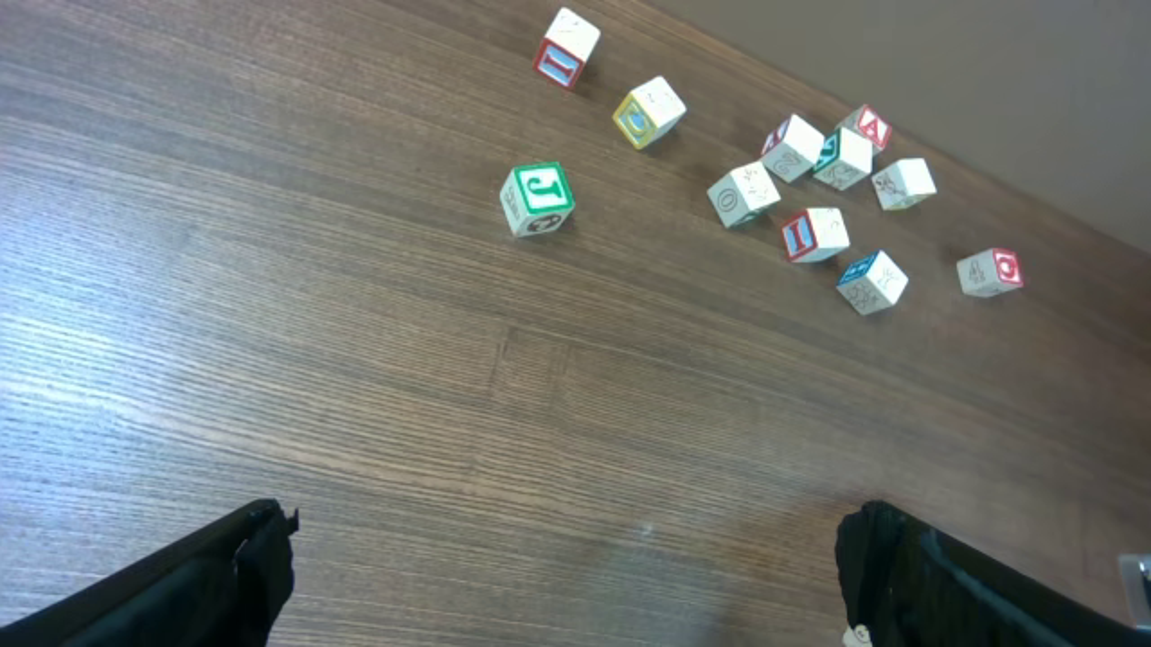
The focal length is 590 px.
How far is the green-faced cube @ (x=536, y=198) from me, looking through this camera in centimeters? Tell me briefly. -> In camera coordinates, the green-faced cube @ (x=536, y=198) has a depth of 32cm.
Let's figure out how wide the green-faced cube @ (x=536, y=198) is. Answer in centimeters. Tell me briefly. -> The true width of the green-faced cube @ (x=536, y=198) is 4cm.
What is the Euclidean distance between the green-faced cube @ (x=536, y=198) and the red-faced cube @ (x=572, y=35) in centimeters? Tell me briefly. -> distance from the green-faced cube @ (x=536, y=198) to the red-faced cube @ (x=572, y=35) is roughly 12cm
